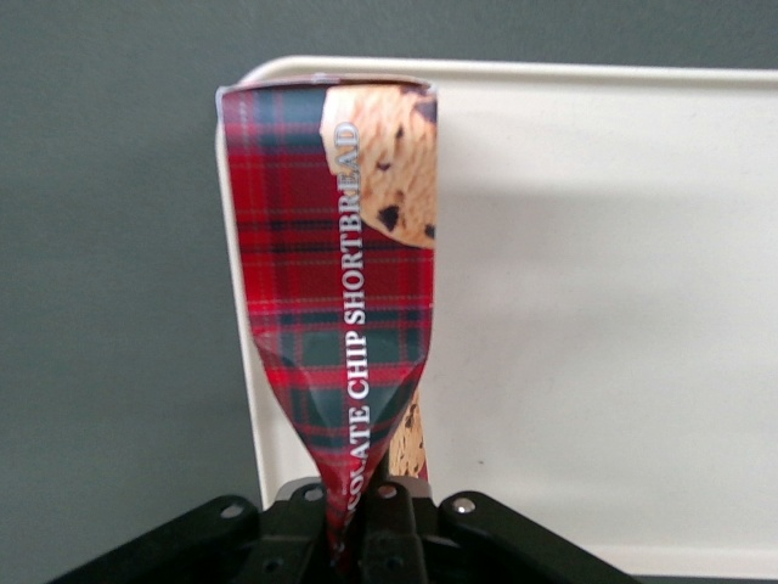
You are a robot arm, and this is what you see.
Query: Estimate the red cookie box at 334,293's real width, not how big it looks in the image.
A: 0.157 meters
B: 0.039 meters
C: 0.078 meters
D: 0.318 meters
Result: B
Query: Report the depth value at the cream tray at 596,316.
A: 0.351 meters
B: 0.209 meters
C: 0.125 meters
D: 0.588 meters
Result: B
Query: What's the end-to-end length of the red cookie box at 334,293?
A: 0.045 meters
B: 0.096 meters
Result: B
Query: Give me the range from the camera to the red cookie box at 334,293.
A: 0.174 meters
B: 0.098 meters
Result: B
